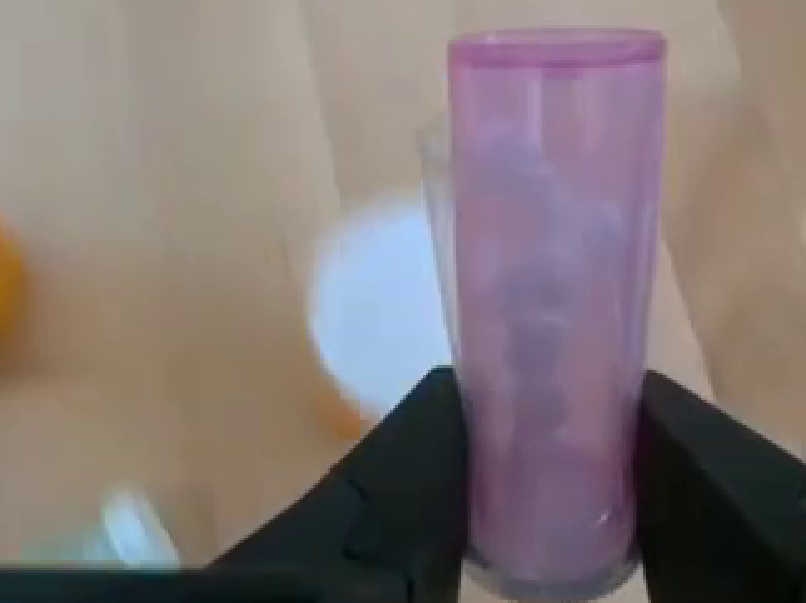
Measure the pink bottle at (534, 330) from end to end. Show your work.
True span ≈ 6.4 cm
Endpoints: (518, 598), (553, 31)
Apparent span = √((553 - 518)² + (598 - 31)²) = 568 px
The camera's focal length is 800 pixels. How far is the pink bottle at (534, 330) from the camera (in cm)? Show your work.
Depth = focal length × true span / apparent span = 800 × 6.4 / 568 = 9.0 cm
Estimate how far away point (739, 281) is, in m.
0.25
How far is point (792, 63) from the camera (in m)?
0.28
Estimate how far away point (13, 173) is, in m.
0.21
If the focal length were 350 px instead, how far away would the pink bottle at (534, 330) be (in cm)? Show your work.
Depth = focal length × true span / apparent span = 350 × 6.4 / 568 = 3.9 cm
